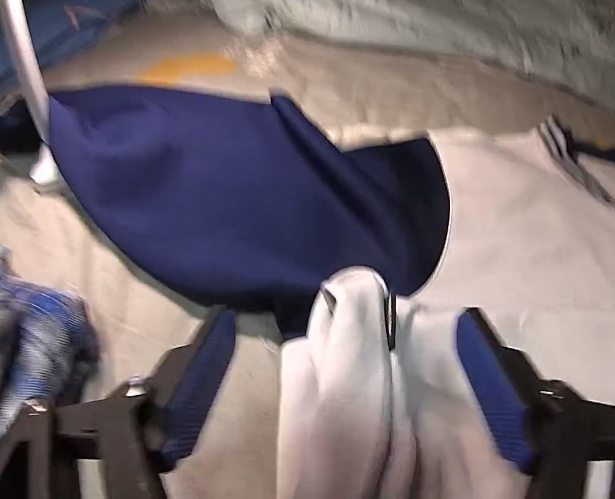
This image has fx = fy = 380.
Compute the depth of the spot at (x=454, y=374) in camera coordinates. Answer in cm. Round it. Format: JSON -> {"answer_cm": 16}
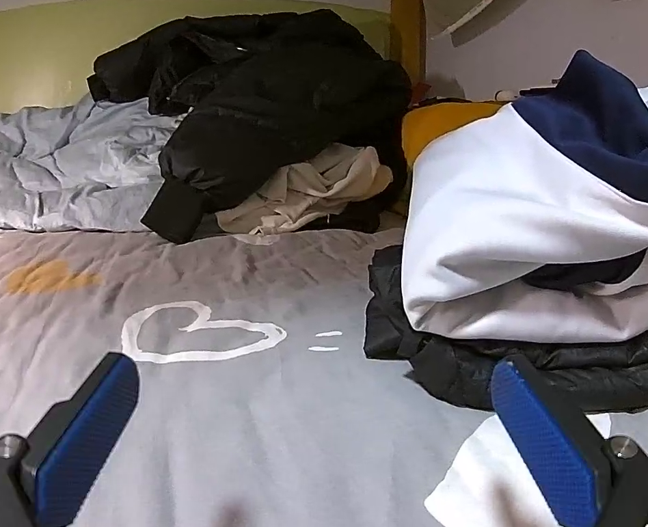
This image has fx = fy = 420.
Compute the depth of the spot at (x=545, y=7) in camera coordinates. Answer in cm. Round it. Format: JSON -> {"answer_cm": 68}
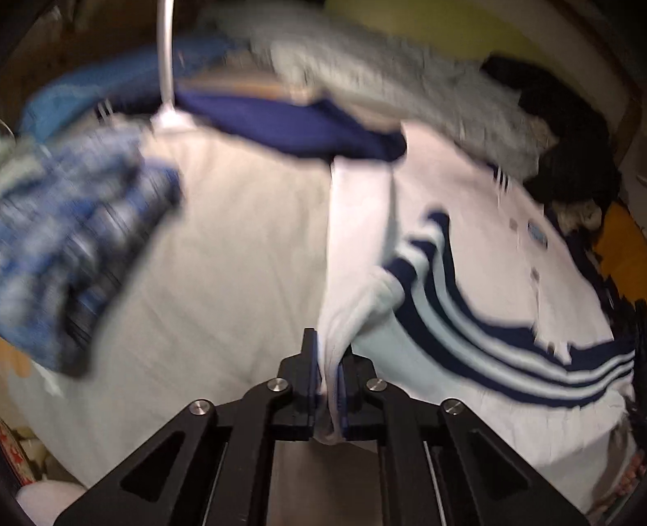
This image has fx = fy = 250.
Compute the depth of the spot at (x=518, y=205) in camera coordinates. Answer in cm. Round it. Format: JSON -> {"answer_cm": 38}
